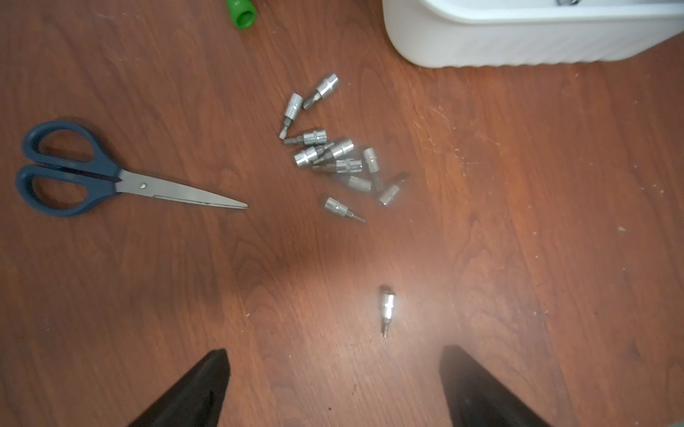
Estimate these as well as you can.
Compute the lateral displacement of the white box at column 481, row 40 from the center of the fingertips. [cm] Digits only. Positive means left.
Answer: -9.4
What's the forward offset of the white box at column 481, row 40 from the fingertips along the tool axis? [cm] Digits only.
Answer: 12.7
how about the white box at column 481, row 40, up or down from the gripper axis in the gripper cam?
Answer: up
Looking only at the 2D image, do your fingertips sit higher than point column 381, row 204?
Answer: no
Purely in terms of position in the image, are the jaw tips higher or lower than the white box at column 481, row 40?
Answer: lower
